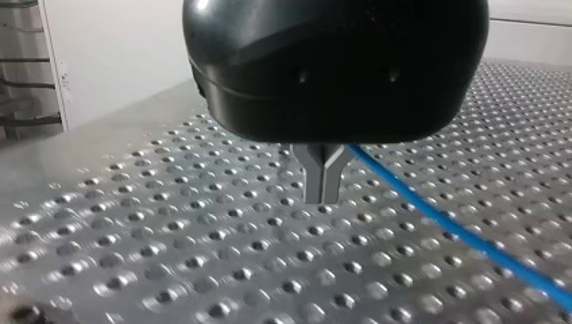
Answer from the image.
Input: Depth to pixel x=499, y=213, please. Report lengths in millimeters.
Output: 216
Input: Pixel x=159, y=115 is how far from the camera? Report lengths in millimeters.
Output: 314
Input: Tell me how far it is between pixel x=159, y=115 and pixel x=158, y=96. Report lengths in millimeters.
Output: 50
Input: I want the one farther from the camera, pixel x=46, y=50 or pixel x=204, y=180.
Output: pixel x=46, y=50
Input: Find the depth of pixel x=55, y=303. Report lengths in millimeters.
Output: 138
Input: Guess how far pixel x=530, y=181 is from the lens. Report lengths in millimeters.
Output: 252
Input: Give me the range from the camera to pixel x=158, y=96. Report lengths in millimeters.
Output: 355
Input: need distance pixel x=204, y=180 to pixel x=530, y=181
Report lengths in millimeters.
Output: 197
